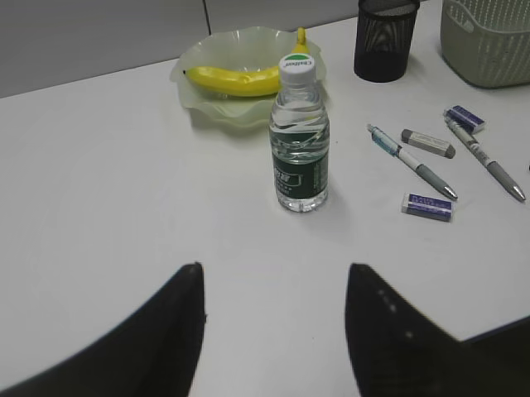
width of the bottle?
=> 5.4 cm
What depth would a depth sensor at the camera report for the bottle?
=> 35.8 cm
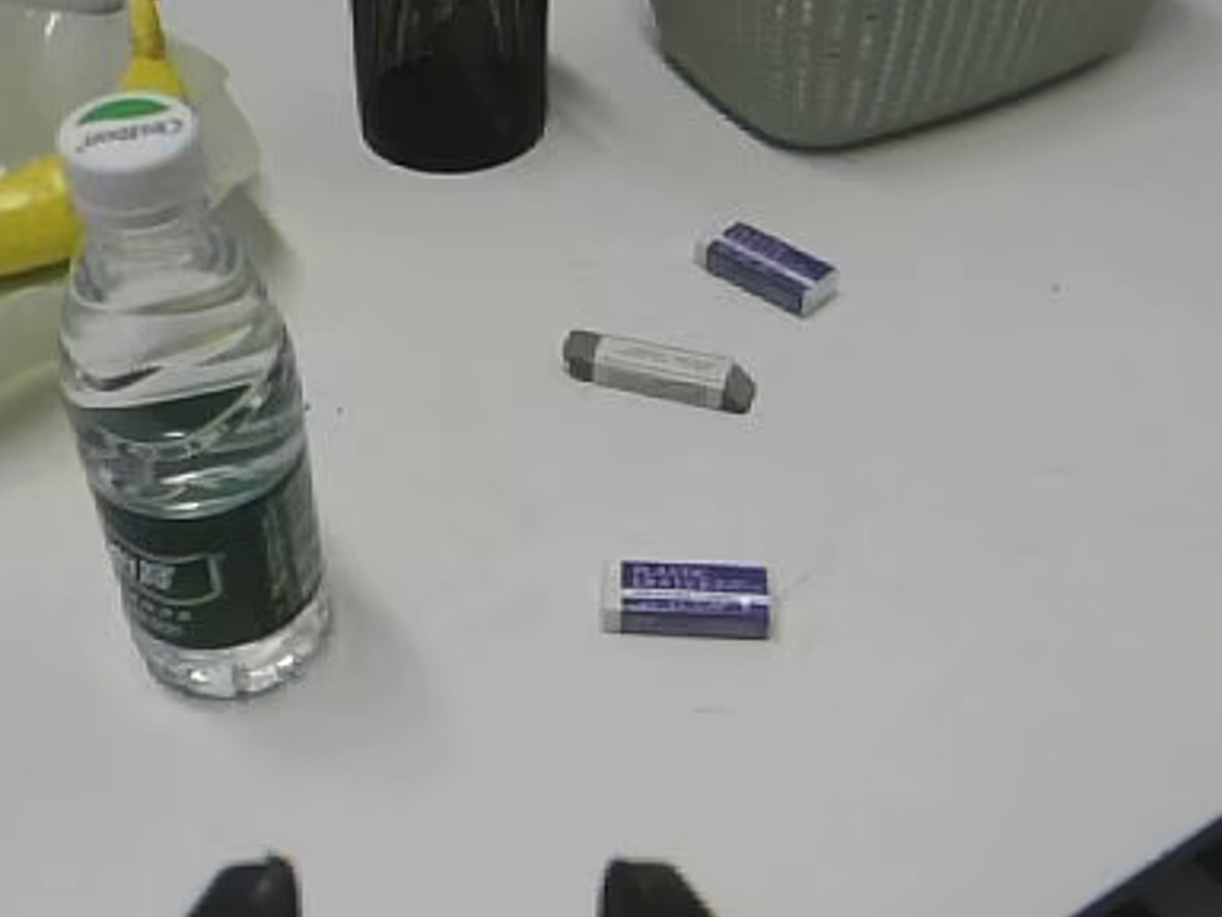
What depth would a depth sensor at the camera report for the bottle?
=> 36.3 cm
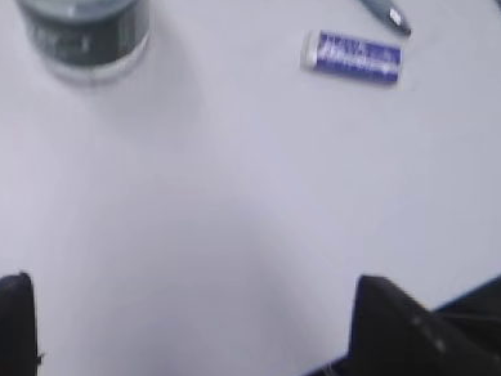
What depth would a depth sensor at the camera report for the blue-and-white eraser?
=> 32.4 cm
